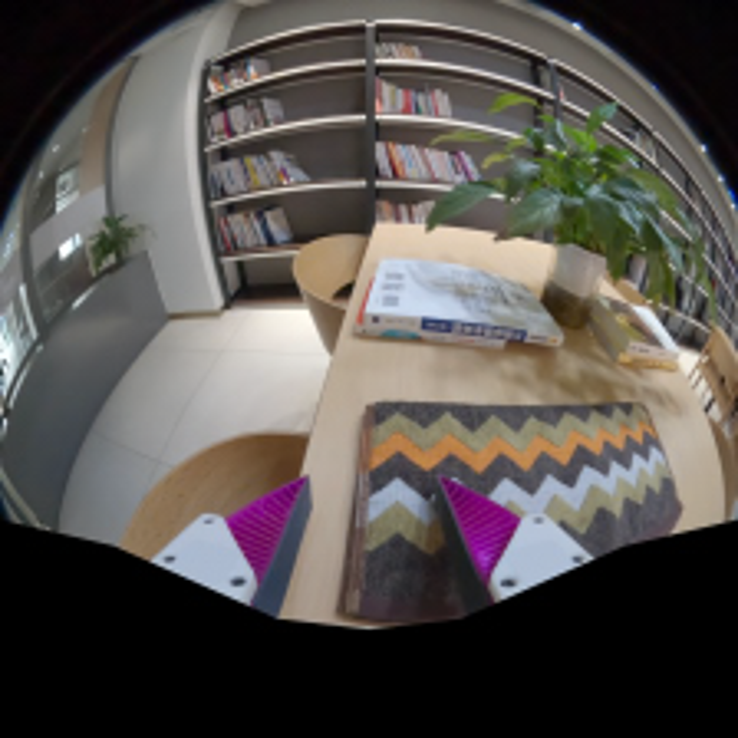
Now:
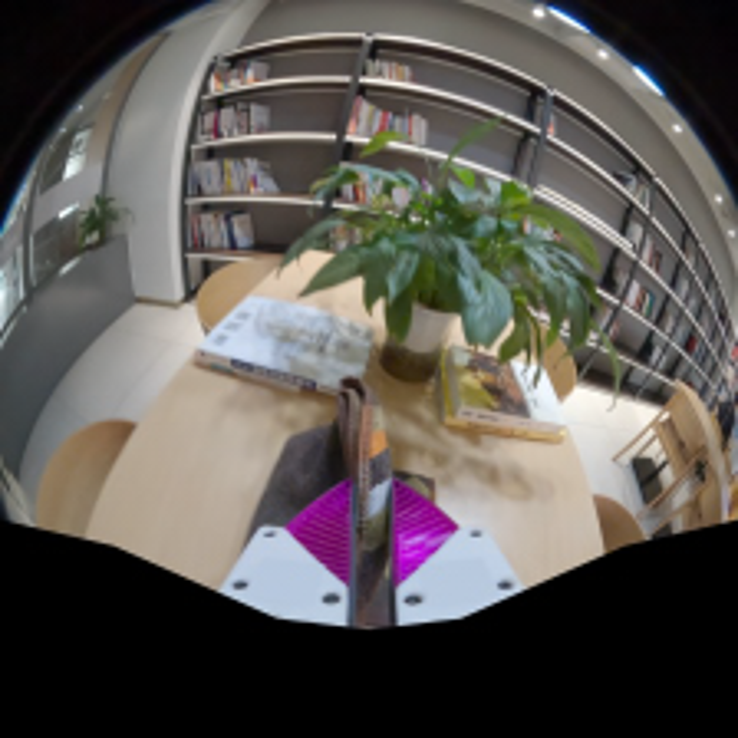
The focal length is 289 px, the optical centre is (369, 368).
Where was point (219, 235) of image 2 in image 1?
[252, 234]
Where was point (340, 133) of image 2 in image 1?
[370, 113]
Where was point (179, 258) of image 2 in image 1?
[213, 264]
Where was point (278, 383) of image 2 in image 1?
[481, 341]
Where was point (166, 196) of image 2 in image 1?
[187, 202]
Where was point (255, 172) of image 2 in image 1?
[282, 164]
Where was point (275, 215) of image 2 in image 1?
[310, 206]
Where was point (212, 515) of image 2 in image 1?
hidden
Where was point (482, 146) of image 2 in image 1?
[503, 115]
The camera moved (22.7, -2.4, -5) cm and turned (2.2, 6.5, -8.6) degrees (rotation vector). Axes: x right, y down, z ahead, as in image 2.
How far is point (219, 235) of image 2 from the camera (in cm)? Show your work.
Same point in image 1: (252, 234)
Lens distortion: too large to triangulate
Depth by eye ≈ 164.6 cm
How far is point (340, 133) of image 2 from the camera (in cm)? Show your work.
Same point in image 1: (370, 113)
Lens distortion: too large to triangulate
Depth by eye ≈ 111.1 cm
